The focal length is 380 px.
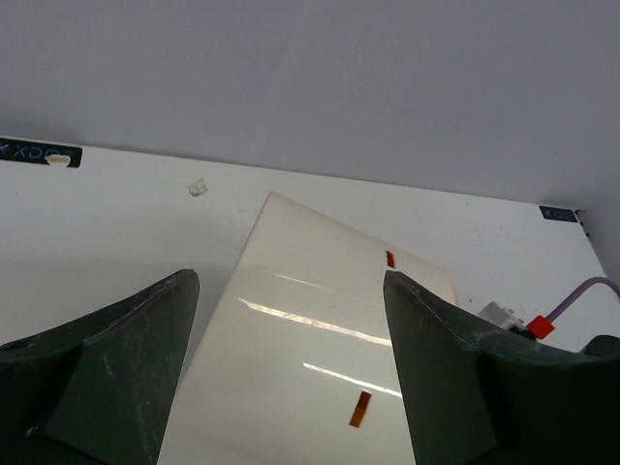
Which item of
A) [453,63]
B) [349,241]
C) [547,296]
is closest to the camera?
[349,241]

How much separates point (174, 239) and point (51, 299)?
0.152 meters

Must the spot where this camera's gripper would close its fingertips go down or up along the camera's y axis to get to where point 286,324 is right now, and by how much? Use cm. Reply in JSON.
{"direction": "down", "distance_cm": 3.8}

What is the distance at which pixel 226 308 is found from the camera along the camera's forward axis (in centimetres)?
23.2

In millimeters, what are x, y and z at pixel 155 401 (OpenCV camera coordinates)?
(-43, 48, 110)

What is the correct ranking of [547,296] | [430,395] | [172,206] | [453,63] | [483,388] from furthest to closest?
[547,296]
[172,206]
[453,63]
[430,395]
[483,388]

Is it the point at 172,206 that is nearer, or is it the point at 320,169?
the point at 172,206

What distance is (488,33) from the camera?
428 millimetres

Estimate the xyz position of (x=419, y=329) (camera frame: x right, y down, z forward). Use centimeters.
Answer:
(3.2, 2.6, 10.3)

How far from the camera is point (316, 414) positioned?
232 millimetres

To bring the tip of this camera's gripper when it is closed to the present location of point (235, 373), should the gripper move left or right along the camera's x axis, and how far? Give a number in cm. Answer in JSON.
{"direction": "left", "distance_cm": 3.5}

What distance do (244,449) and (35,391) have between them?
0.209 metres

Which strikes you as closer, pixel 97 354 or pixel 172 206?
pixel 97 354

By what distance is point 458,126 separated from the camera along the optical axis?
0.568 metres

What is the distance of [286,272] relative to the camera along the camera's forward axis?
0.829 feet

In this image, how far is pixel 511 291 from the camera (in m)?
0.670

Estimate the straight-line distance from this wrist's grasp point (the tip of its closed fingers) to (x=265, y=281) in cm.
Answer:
9.8

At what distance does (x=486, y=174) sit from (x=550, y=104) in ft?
0.567

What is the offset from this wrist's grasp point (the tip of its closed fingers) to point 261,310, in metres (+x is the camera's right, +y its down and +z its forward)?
(-0.021, 0.030, 0.088)

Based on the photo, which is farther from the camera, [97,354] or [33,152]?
[33,152]

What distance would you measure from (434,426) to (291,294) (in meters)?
0.160

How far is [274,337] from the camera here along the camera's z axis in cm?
23.4

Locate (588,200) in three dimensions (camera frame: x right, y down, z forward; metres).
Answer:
(0.637, -0.080, 0.837)

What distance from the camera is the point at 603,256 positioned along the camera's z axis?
853mm

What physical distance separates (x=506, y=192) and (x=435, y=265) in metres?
0.549

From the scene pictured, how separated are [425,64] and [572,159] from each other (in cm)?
41.3

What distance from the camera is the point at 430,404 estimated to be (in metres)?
0.095
